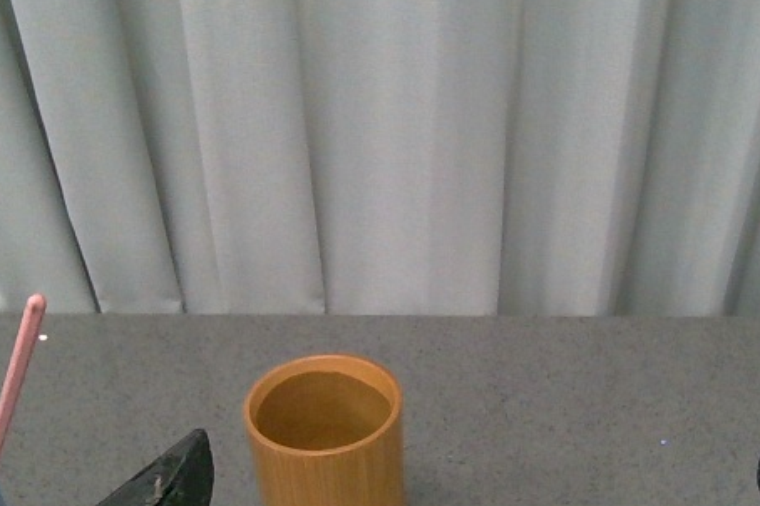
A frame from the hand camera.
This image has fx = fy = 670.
Straight-line range from the fingertips to the holder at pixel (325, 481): nine inches.
Straight-line range from the fingertips to the chopstick: ten inches.
